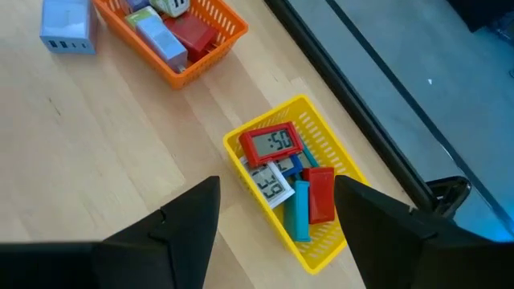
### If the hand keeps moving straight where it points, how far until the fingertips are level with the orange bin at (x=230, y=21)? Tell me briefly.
Approximately 0.247 metres.

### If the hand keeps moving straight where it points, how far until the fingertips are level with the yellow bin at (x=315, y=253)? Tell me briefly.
Approximately 0.107 metres.

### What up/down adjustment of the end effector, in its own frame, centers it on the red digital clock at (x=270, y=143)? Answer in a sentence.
It's 0.040 metres down.

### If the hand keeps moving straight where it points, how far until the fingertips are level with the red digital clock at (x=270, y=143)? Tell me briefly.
Approximately 0.158 metres.

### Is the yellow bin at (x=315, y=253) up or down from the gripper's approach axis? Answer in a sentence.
For pointing at the yellow bin at (x=315, y=253), the required vertical shift in the tool frame is down.

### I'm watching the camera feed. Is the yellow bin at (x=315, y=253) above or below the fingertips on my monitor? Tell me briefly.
The yellow bin at (x=315, y=253) appears below the fingertips in the image.

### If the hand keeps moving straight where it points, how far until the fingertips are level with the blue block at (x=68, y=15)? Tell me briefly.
Approximately 0.212 metres.

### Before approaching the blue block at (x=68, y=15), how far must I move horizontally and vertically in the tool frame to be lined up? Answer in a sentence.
The alignment correction needed for the blue block at (x=68, y=15) in the end effector's frame is 0.212 metres to the left and 0.086 metres up.

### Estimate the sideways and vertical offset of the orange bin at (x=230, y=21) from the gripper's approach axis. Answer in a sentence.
The gripper should go 0.041 metres to the left and 0.083 metres up.

